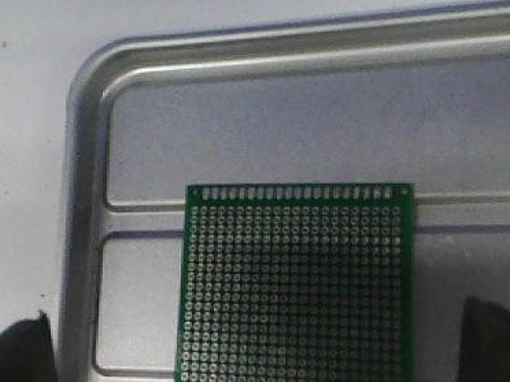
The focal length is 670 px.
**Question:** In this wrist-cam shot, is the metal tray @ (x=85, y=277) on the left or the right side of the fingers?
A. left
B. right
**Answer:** A.

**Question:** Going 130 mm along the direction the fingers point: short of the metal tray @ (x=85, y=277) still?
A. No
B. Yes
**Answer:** A.

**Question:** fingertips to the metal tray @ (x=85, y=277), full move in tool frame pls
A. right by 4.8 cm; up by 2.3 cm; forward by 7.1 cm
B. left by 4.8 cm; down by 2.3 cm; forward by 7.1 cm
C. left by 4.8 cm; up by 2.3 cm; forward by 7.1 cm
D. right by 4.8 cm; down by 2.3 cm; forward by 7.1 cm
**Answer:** B.

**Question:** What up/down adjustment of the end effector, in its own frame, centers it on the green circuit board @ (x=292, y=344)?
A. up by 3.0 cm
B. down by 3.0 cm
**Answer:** B.

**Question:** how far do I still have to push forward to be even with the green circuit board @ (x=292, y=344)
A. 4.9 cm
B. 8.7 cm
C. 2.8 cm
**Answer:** A.

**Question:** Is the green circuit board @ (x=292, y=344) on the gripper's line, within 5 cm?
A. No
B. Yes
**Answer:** B.

